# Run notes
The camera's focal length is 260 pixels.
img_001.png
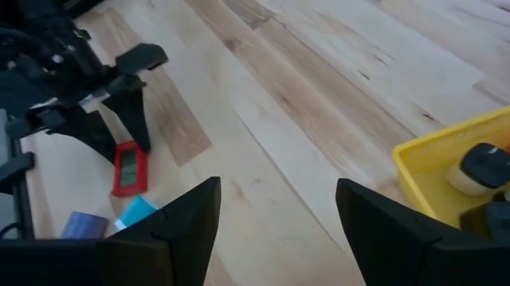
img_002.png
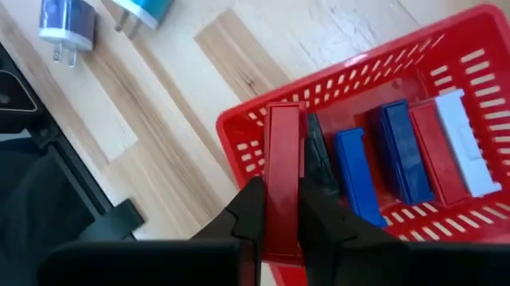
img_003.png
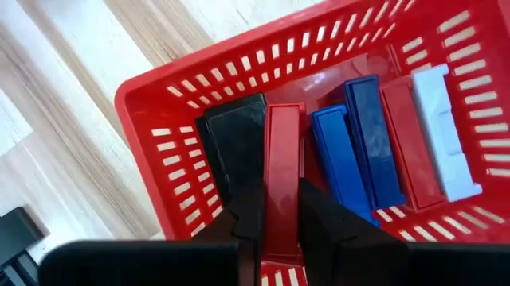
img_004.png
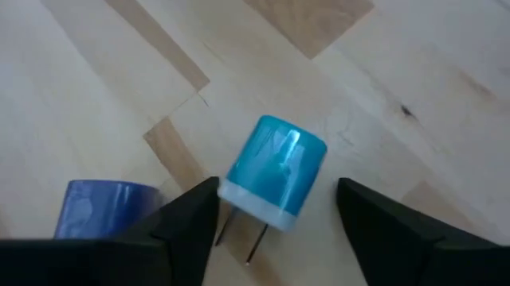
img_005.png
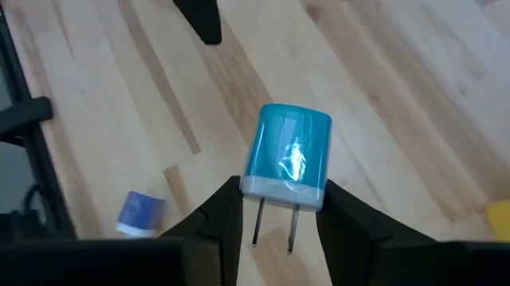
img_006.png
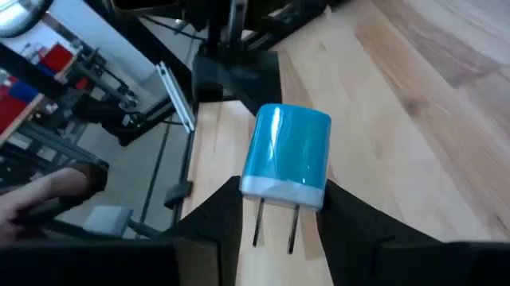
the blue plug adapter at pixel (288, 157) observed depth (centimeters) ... 8
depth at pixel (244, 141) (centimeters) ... 39
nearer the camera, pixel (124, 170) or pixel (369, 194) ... pixel (369, 194)
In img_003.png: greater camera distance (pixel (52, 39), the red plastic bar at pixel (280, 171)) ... pixel (52, 39)
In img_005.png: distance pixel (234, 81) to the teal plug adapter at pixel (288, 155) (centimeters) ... 21
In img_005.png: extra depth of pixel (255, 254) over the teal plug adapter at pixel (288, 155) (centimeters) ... 15
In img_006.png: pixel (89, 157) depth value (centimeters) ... 297
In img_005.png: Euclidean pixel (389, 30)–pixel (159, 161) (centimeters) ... 29
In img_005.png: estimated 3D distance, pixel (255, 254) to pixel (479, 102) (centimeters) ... 27
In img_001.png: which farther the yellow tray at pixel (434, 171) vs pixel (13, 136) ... pixel (13, 136)
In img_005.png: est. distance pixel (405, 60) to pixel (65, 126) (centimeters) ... 37
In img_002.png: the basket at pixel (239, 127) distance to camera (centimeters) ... 16
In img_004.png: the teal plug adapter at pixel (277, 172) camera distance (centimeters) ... 8
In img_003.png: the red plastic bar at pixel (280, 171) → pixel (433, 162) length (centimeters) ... 8
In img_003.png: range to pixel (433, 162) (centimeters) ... 12
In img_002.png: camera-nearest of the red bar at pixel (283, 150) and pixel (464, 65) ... red bar at pixel (283, 150)
